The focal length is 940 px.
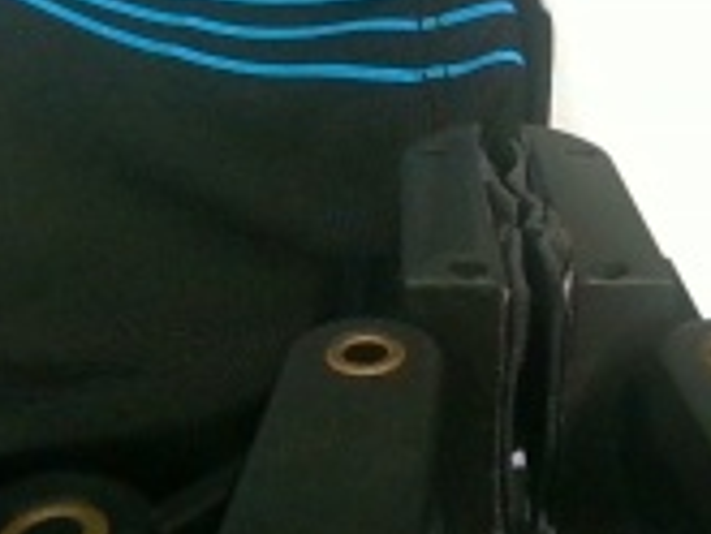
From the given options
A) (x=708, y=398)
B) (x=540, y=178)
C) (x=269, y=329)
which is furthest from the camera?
(x=269, y=329)

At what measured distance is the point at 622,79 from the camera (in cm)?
18.3

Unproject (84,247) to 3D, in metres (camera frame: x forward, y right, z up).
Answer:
(0.160, -0.045, 0.004)

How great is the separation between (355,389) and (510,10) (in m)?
0.126

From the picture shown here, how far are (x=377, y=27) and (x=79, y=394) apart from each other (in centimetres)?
8.5

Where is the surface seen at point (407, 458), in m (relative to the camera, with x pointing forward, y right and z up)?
(0.064, 0.004, -0.013)

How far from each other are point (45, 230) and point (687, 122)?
0.121 meters

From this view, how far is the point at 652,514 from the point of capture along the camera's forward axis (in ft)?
0.245

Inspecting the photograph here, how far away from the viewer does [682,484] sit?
67 millimetres

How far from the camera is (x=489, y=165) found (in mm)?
104

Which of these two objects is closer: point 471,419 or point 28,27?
point 471,419

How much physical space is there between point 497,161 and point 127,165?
0.083 m

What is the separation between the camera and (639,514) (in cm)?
7.9

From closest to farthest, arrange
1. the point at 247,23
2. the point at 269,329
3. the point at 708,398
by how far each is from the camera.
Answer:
the point at 708,398, the point at 269,329, the point at 247,23

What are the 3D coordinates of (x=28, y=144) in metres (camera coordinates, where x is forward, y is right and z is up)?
(0.169, -0.058, 0.022)

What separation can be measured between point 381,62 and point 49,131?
0.061m

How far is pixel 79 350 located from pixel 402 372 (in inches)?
3.49

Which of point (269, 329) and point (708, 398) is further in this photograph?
point (269, 329)

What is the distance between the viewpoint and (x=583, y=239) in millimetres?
86

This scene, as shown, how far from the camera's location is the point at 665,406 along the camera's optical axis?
70 mm

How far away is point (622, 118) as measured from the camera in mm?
180

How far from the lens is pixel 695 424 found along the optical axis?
6.6 centimetres
